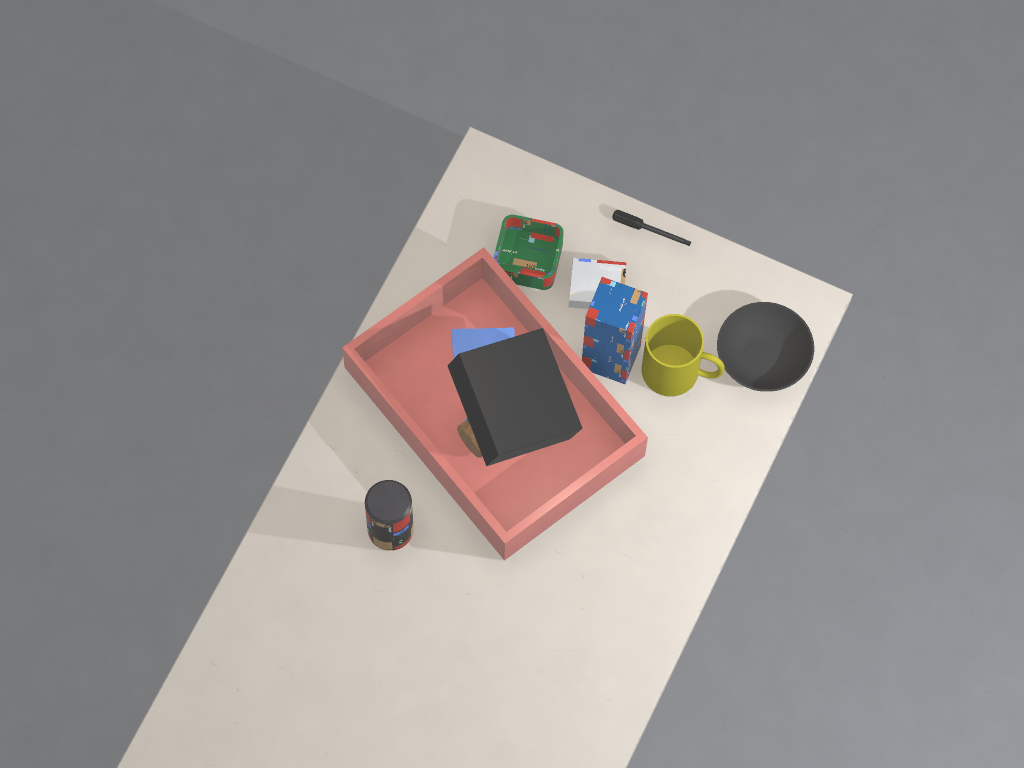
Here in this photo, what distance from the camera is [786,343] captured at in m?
4.172

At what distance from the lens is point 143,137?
16.619 ft

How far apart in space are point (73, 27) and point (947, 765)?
204.3 cm

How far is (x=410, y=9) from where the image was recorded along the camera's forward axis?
517.1cm

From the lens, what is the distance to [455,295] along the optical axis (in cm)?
419.2

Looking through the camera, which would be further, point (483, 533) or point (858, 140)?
point (858, 140)

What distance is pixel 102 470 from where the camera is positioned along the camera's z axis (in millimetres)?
4824

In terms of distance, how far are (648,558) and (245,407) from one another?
3.513 feet

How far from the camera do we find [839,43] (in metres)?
5.155

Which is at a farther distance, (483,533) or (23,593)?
(23,593)

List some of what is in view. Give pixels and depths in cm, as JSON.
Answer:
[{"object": "screwdriver", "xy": [641, 224], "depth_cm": 423.3}, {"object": "box", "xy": [514, 396], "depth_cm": 400.3}]

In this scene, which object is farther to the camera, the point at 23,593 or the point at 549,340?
the point at 23,593

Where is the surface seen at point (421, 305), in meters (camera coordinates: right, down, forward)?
(-0.132, -0.115, 4.131)

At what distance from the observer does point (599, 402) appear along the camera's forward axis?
4.092 meters

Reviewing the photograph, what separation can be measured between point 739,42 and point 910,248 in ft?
1.654

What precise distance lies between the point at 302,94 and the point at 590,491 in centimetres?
133.4

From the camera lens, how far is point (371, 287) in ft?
16.271

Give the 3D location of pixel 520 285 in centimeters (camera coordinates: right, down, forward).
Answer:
(1.3, -14.7, 420.9)
